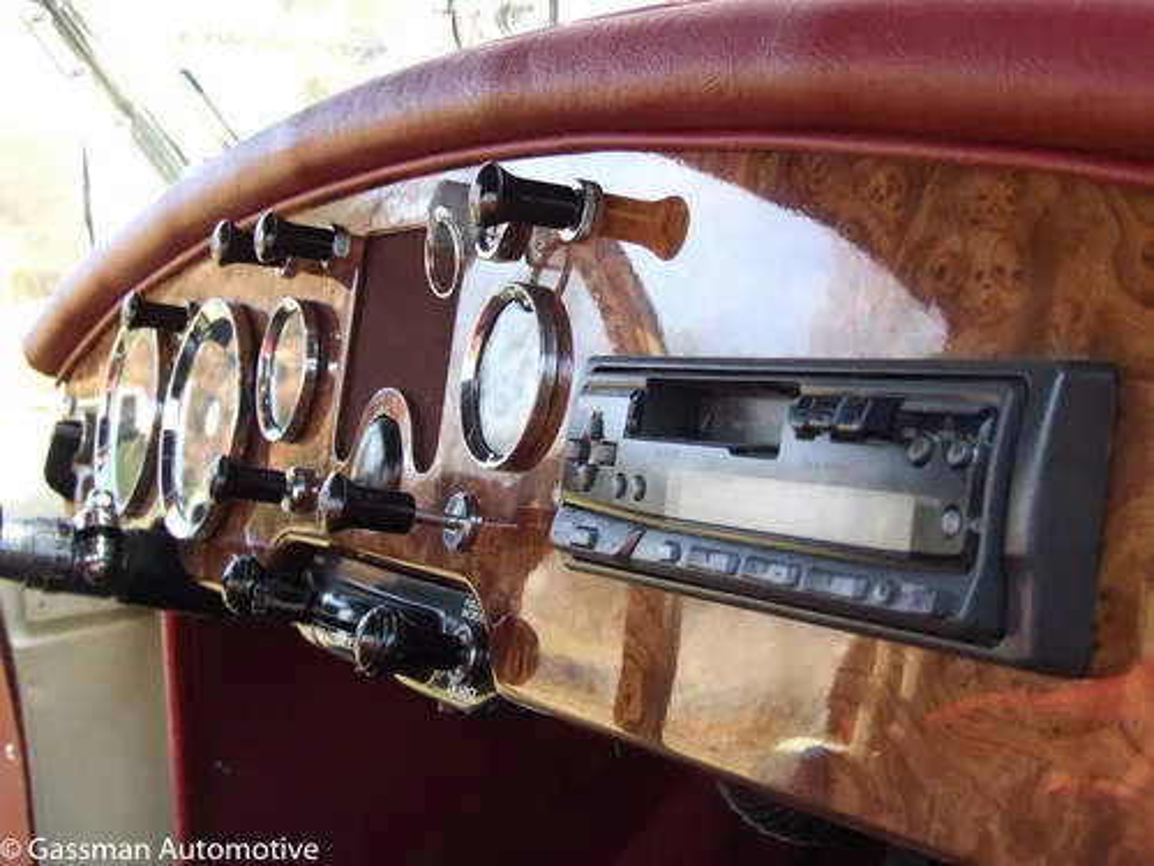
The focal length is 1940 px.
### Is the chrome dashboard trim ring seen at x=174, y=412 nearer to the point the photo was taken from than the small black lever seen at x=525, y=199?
Nope.

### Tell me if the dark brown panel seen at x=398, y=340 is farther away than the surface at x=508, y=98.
Yep.

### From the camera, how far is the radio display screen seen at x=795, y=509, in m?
Roughly 0.512 metres.

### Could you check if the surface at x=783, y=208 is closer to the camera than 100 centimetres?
Yep.

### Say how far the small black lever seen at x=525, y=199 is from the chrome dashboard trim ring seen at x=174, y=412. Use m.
Roughly 0.354 metres.

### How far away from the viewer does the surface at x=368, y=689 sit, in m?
Roughly 0.999 metres.

